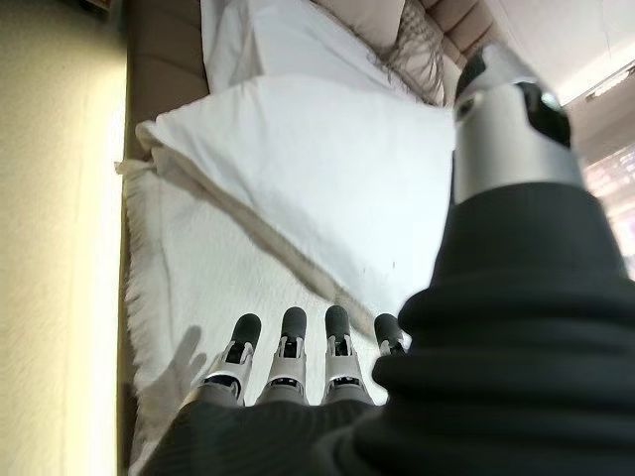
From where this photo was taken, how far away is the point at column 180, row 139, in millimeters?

Roughly 389 mm.

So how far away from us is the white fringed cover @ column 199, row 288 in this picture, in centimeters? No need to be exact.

Roughly 35 cm.

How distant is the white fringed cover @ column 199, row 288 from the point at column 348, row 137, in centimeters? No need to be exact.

Roughly 29 cm.

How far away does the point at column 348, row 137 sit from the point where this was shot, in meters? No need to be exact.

Roughly 0.44 m.

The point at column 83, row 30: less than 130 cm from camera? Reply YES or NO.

YES.

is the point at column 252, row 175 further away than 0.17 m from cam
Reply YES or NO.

YES.

